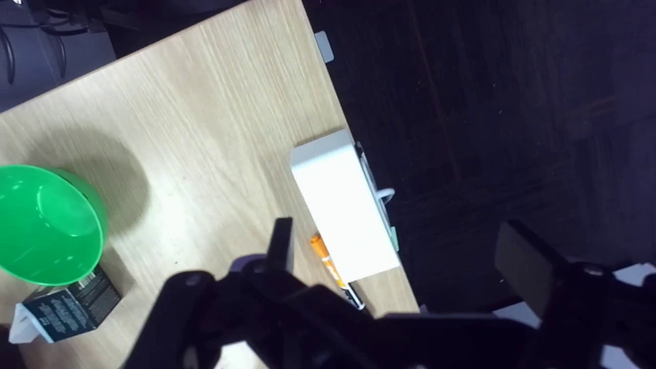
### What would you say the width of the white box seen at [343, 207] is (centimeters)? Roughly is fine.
8 centimeters

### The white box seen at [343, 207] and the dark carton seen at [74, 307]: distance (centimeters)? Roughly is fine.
37 centimeters

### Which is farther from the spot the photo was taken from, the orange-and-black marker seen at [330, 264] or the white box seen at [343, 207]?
The orange-and-black marker

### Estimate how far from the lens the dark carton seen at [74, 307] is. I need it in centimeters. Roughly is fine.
48 centimeters

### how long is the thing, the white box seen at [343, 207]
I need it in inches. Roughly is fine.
7 inches

